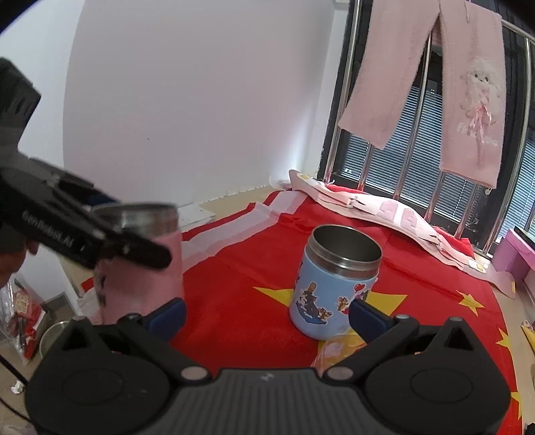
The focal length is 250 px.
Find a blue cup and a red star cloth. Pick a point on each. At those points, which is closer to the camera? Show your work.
Blue cup: pixel (336, 281), depth: about 22.5 cm
Red star cloth: pixel (241, 301), depth: about 31.2 cm
Compare the depths: 22.5 < 31.2
Answer: blue cup
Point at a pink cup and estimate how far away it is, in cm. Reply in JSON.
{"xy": [146, 287], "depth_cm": 16.1}
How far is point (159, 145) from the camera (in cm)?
42.1
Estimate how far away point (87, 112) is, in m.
0.269
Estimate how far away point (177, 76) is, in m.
0.374
